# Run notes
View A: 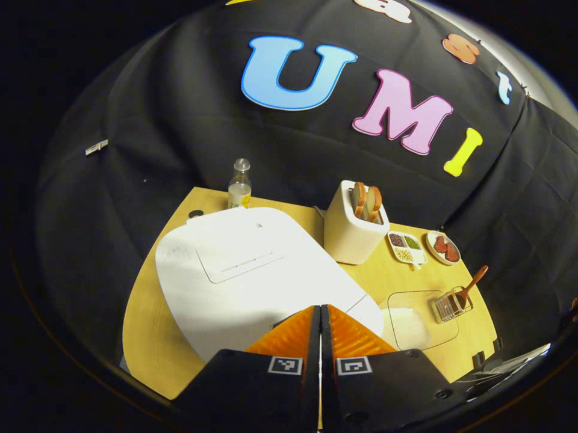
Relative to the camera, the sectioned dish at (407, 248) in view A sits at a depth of 23.2 in.
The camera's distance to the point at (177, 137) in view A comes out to 20.5 in.
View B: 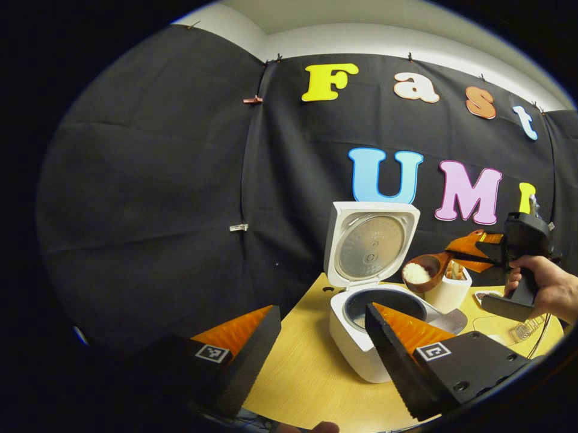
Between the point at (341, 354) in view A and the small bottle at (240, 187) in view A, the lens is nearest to the point at (341, 354) in view A.
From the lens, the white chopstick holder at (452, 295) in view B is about 15.7 in away.
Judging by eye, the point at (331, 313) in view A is 5.1 in from the camera.
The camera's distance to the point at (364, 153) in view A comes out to 22.6 in.
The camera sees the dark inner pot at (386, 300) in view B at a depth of 17.7 in.
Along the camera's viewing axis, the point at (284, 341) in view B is 17.0 in out.
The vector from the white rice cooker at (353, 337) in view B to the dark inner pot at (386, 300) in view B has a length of 8.5 in.
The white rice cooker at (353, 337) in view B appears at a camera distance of 11.6 in.
